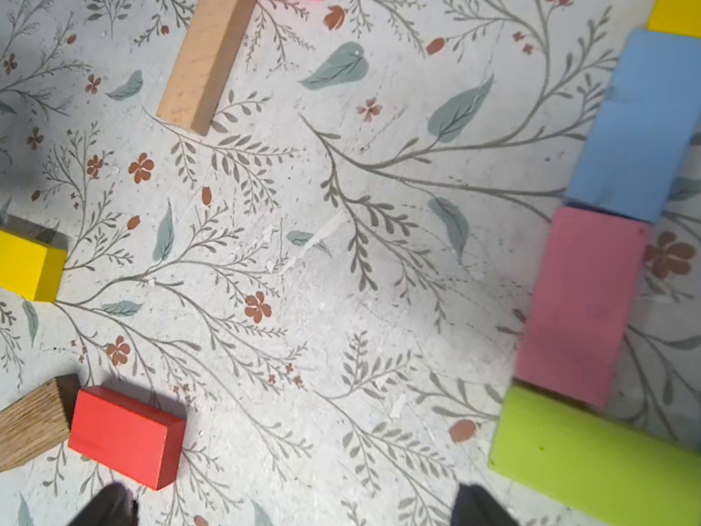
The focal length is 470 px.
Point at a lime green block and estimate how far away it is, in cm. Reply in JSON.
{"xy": [596, 465], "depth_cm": 15.5}
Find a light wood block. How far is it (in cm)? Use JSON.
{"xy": [226, 2], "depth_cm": 23.8}
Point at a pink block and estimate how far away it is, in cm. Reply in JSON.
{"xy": [596, 245], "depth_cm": 16.2}
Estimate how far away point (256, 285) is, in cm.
22.9
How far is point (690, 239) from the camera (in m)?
0.164
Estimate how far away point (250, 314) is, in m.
0.228
